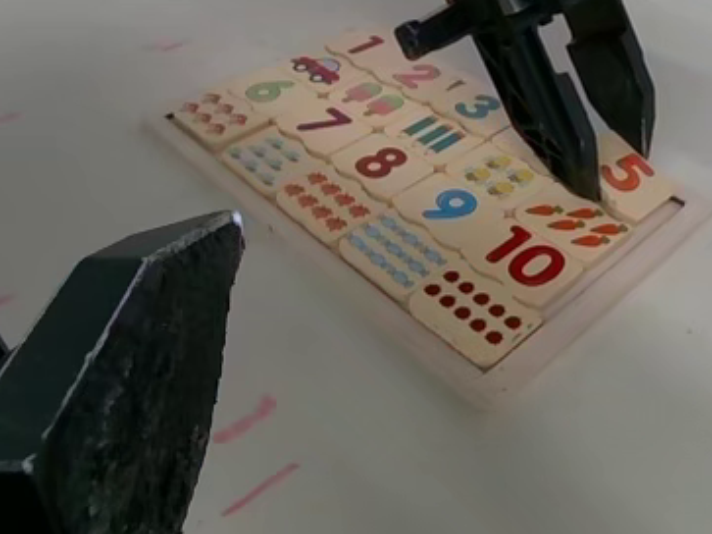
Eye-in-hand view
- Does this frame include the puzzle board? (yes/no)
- yes
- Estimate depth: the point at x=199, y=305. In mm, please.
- 90 mm
